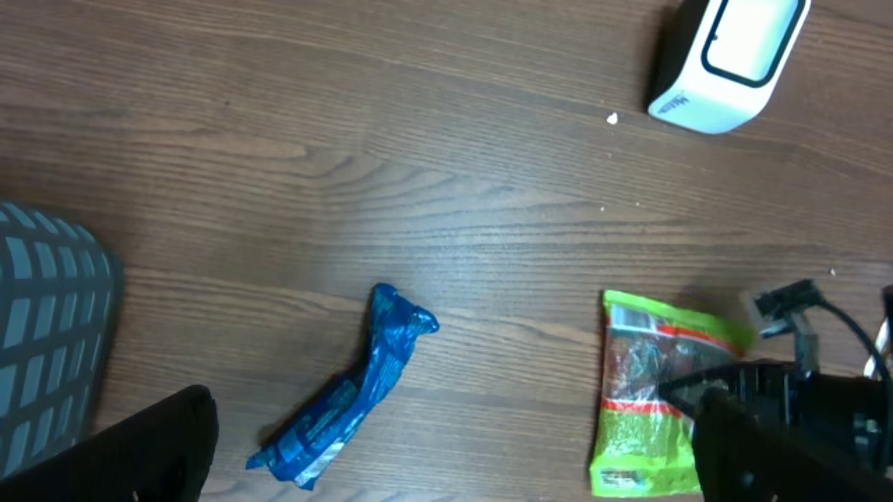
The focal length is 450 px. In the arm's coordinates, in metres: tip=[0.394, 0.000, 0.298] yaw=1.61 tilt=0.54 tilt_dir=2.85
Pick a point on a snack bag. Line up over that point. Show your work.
Snack bag: pixel (667, 342)
Spot straight below the gripper: (381, 310)
Gap right in the image ≈ 0.276 m
Gap up in the image ≈ -0.033 m
Image right, in the arm's axes = (cos(yaw), sin(yaw)) = (cos(1.61), sin(1.61)) = (-0.039, 0.999)
Image up, in the arm's axes = (-sin(yaw), cos(yaw)) = (-0.999, -0.039)
Move = gap right × image right + gap up × image up = 0.276 × (-0.039, 0.999) + (-0.033) × (-0.999, -0.039) = (0.022, 0.277) m
Goal = tip + move = (0.394, 0.000) + (0.022, 0.277) = (0.416, 0.277) m
Length of the move = √(0.022² + 0.277²) = 0.278 m
Lined up before the move (within 0.02 m)? 0.278 ≥ 0.02, so no
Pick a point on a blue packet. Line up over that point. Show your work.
Blue packet: pixel (299, 453)
Spot straight below the gripper: (381, 310)
Gap right in the image ≈ -0.060 m
Gap up in the image ≈ -0.108 m
Image right, in the arm's axes = (cos(yaw), sin(yaw)) = (cos(1.61), sin(1.61)) = (-0.039, 0.999)
Image up, in the arm's axes = (-sin(yaw), cos(yaw)) = (-0.999, -0.039)
Move = gap right × image right + gap up × image up = -0.060 × (-0.039, 0.999) + (-0.108) × (-0.999, -0.039) = (0.110, -0.056) m
Goal = tip + move = (0.394, 0.000) + (0.110, -0.056) = (0.504, -0.056) m
Length of the move = √(0.110² + (-0.056)²) = 0.123 m
Lined up before the move (within 0.02 m)? 0.123 ≥ 0.02, so no
